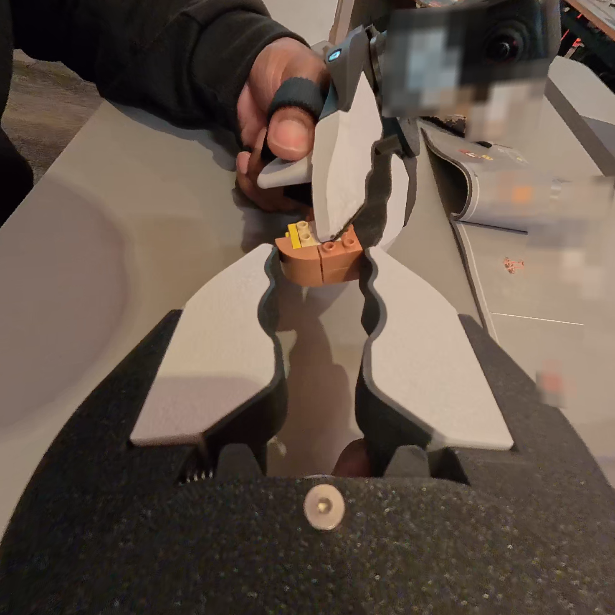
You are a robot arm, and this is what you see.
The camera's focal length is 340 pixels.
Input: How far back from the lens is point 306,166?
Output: 0.145 meters
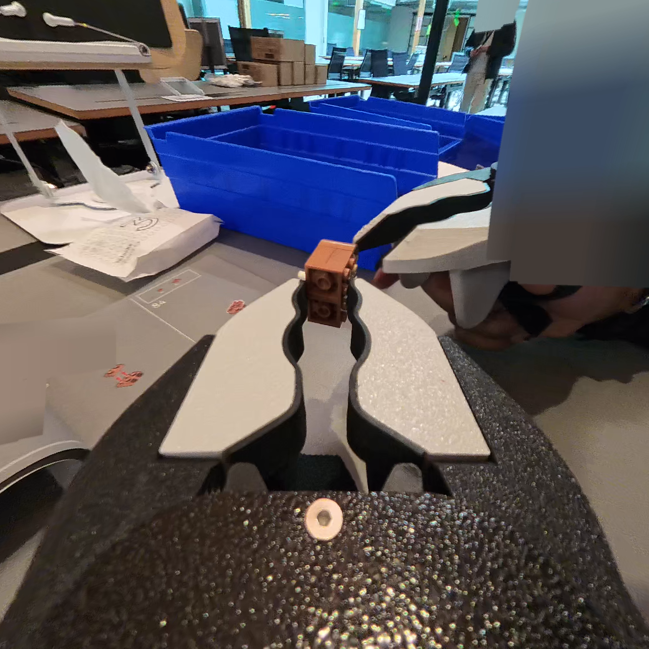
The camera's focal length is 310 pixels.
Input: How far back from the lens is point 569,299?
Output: 0.177 meters
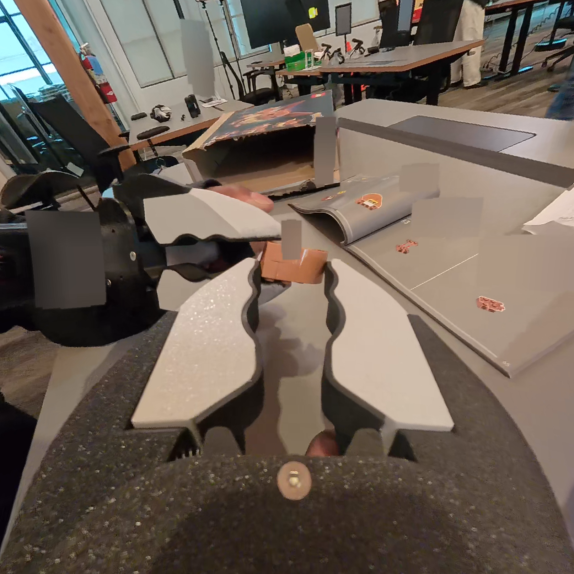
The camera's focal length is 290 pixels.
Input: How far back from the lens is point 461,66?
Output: 3.752 meters
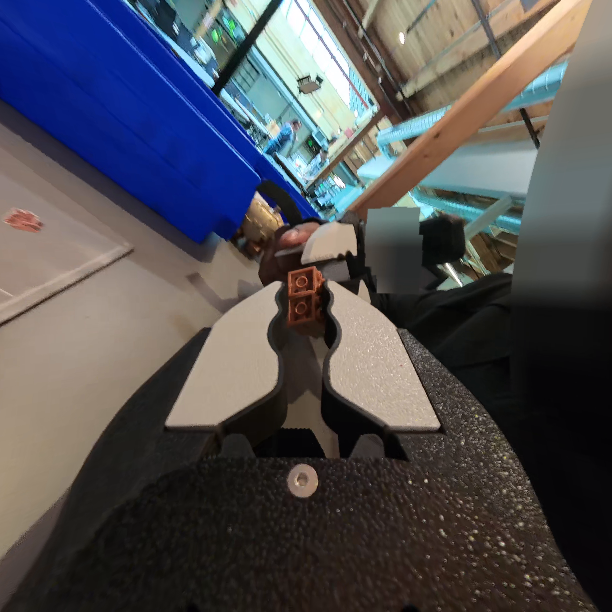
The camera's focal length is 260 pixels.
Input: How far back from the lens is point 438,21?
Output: 3.246 meters
